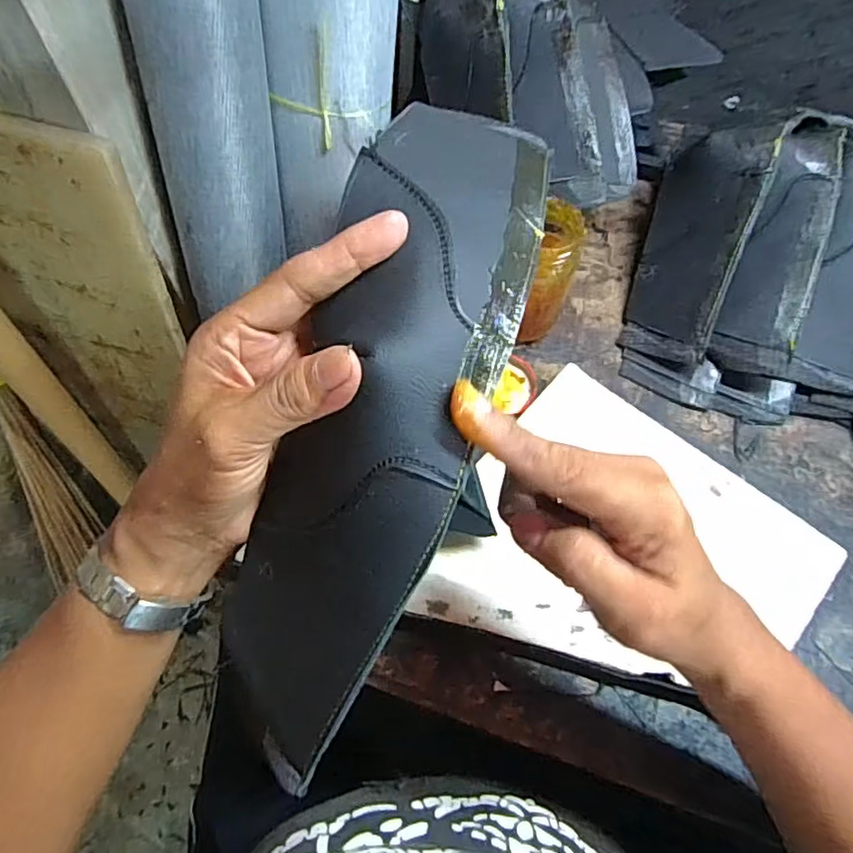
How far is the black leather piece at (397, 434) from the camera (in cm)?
23.8
